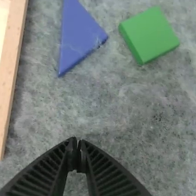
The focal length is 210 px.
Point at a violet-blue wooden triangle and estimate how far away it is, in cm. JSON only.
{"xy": [77, 34], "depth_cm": 15.6}
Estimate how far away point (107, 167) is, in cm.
10.8
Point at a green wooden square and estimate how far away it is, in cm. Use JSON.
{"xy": [149, 33], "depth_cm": 16.5}
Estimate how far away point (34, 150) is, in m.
0.144
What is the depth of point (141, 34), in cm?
16.4
